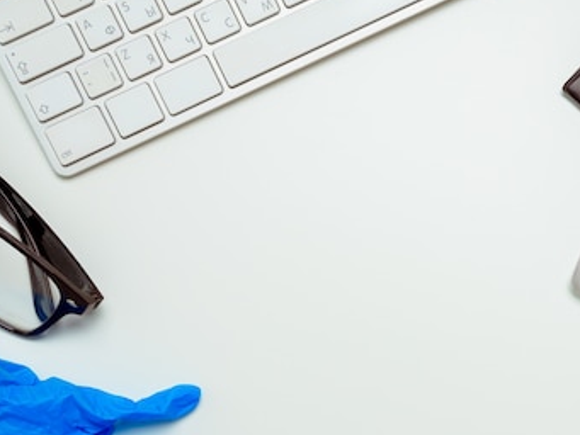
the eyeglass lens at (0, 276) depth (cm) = 63.0
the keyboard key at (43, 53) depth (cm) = 60.6
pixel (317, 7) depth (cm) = 60.6
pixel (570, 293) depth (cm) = 62.5
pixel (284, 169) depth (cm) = 62.4
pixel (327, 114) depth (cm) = 62.3
